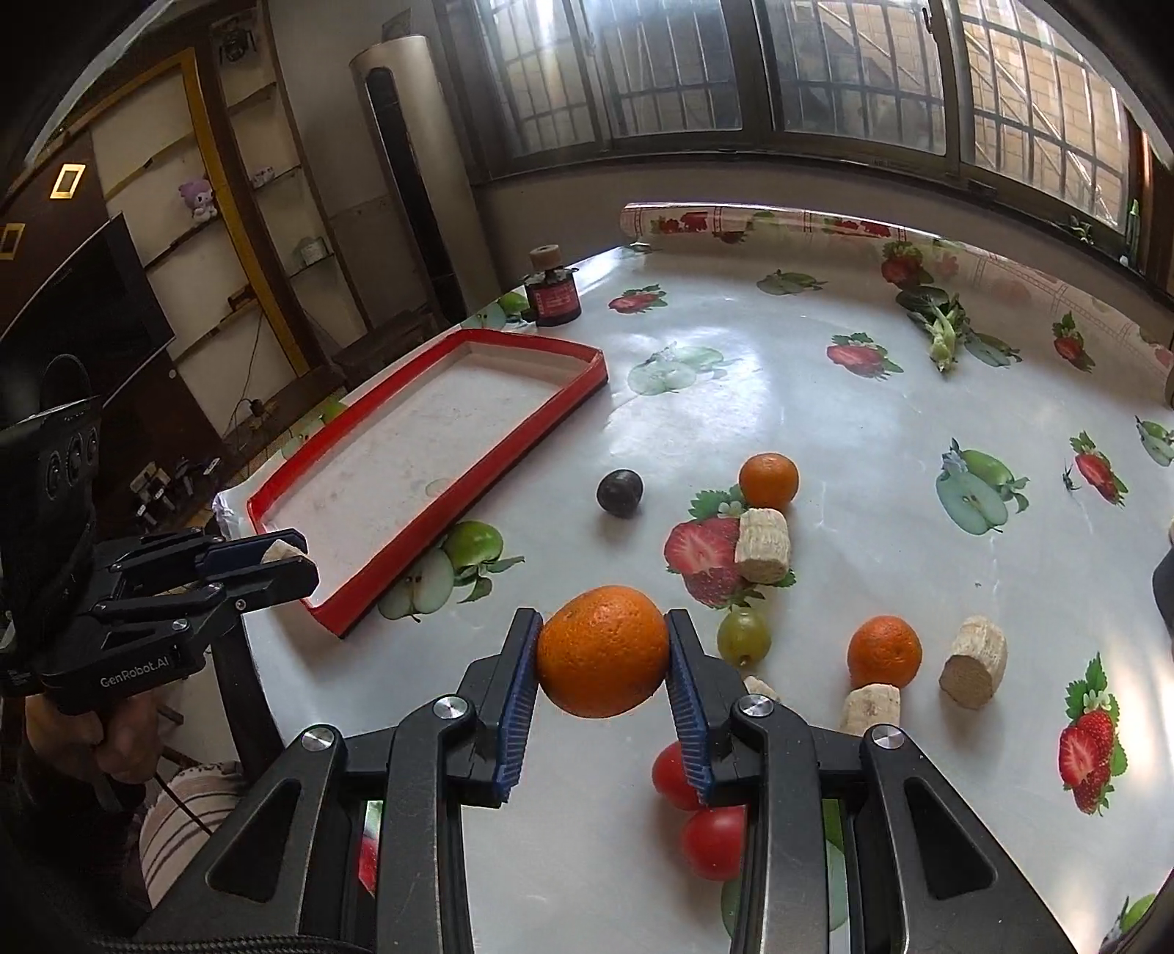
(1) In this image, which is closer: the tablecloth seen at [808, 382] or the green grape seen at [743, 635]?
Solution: That would be the green grape.
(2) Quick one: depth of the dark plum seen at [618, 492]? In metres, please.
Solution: The dark plum seen at [618, 492] sits about 0.263 metres away.
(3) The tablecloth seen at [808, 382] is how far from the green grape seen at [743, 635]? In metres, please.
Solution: Looks like 0.242 metres.
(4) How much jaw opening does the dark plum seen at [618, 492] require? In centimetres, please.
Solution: The dark plum seen at [618, 492]: about 2.6 centimetres.
